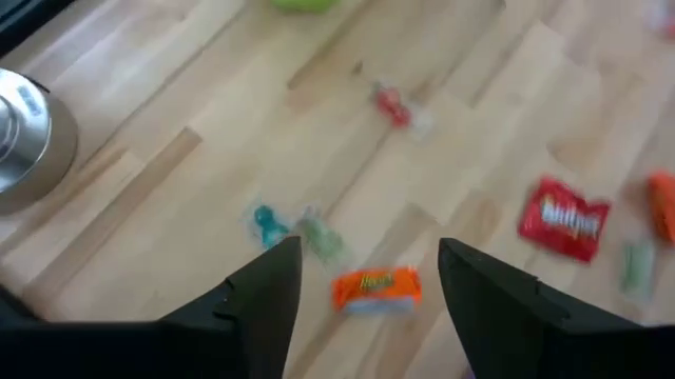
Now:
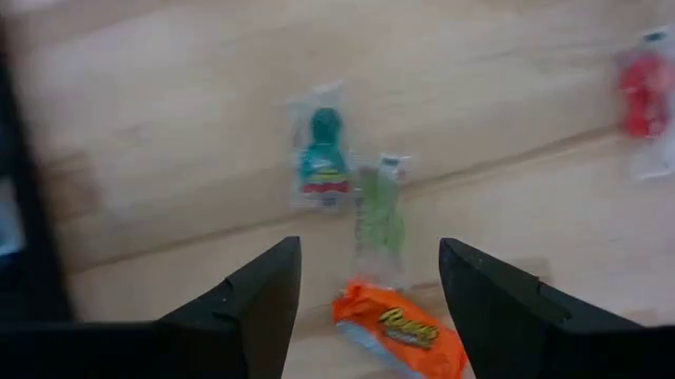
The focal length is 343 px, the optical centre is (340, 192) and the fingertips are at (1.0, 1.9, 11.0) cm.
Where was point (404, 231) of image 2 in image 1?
[340, 237]
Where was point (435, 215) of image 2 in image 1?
[350, 219]
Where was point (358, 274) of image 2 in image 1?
[334, 276]
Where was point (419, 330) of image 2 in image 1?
[382, 278]
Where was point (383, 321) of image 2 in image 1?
[363, 287]
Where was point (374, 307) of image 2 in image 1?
[354, 284]
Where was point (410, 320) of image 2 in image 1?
[375, 276]
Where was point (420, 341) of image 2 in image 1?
[387, 284]
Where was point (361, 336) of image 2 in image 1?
[358, 304]
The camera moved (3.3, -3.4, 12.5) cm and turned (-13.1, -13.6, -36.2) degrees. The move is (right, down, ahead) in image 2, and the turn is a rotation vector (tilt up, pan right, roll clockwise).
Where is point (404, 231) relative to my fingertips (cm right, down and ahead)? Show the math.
Match in image 1: (340, 237)
Lens distortion: small
Corrected for the turn = (340, 237) rotated by (13.1, 13.6, 36.2) degrees = (415, 180)
Disparity in y = 180 - 231 = -51 px
Pixels from centre = 180 - 192 = -12 px
Depth = (focal length * move down - pixels from centre * move ahead) / disparity = (343 * (-3.4) - (-12) * 12.5) / (-51) = (-1166.2 - (-150)) / (-51) = -1016.2 / (-51) = 19.9 cm
Right of the camera = (x - centre x) * depth / focal length = (404 - 340) * 19.9 / 343 = 3.7 cm
Down from the camera = (y - centre y) * depth / focal length = (231 - 192) * 19.9 / 343 = 2.3 cm
Offset = (right, down, depth) - fingertips = (3.7, 2.3, 19.9) - (1.0, 1.9, 11.0) = (2.7, 0.4, 8.9) cm
Between the fingers? no
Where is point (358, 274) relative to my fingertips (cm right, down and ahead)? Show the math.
Match in image 1: (334, 276)
Lens distortion: small
Corrected for the turn = (334, 276) rotated by (13.1, 13.6, 36.2) degrees = (386, 207)
Disparity in y = 207 - 274 = -67 px
Pixels from centre = 207 - 192 = 15 px
Depth = (focal length * move down - pixels from centre * move ahead) / disparity = (343 * (-3.4) - 15 * 12.5) / (-67) = (-1166.2 - 187.5) / (-67) = -1353.7 / (-67) = 20.2 cm
Right of the camera = (x - centre x) * depth / focal length = (358 - 340) * 20.2 / 343 = 1.1 cm
Down from the camera = (y - centre y) * depth / focal length = (274 - 192) * 20.2 / 343 = 4.8 cm
Offset = (right, down, depth) - fingertips = (1.1, 4.8, 20.2) - (1.0, 1.9, 11.0) = (0.1, 2.9, 9.2) cm
Between the fingers? no
